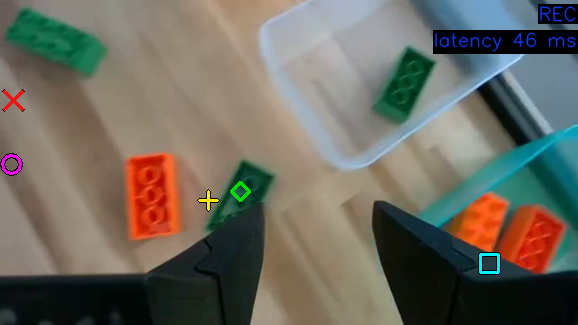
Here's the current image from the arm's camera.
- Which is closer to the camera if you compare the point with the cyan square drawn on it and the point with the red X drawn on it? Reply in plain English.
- the point with the cyan square drawn on it
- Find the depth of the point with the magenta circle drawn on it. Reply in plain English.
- The point with the magenta circle drawn on it sits about 9.4 in away.
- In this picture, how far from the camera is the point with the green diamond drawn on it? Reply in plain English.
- 9.3 in, roughly.
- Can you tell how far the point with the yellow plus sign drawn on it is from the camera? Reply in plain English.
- 9.9 in.
